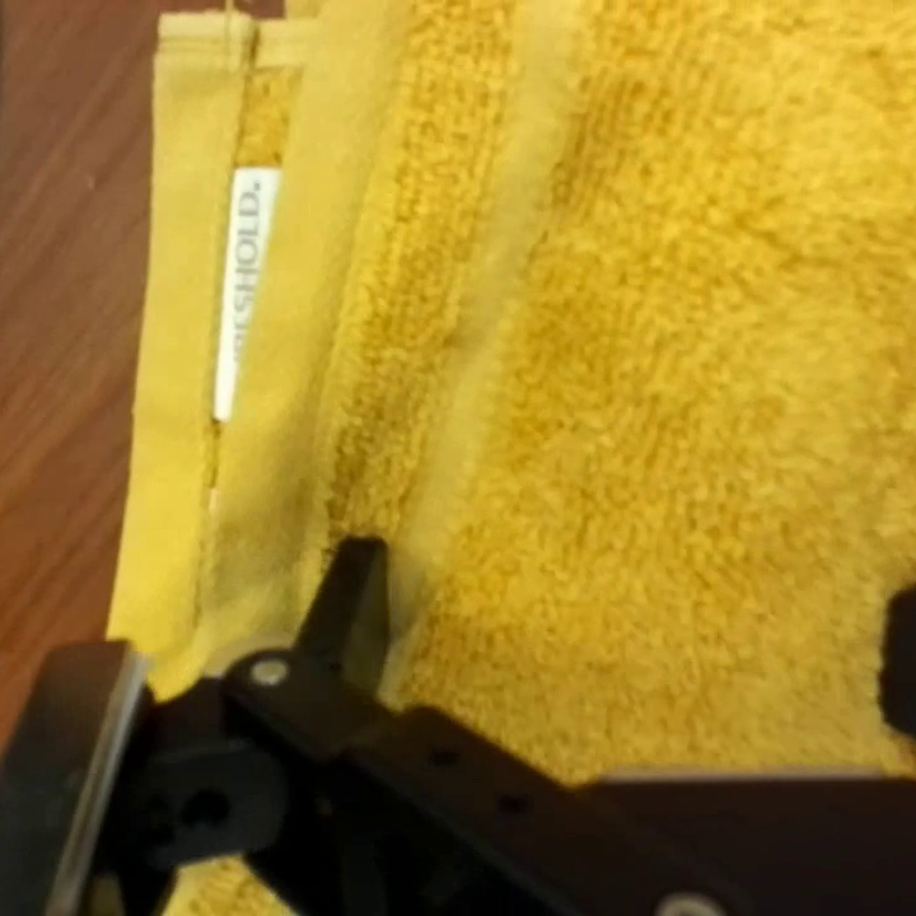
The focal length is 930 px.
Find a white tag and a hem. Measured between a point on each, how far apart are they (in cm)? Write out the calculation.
White tag: pixel (244, 291), depth ≈ 16.7 cm
Hem: pixel (174, 319), depth ≈ 17.2 cm
Offset in the image plane ≈ 1.5 cm
Depth offset = 17.2 - 16.7 = 0.5 cm
Distance = √(offset in the image plane² + depth offset²) = √(1.5² + 0.5²) = 1.6 cm
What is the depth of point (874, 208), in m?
0.14
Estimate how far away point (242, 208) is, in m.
0.17
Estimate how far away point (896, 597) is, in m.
0.14
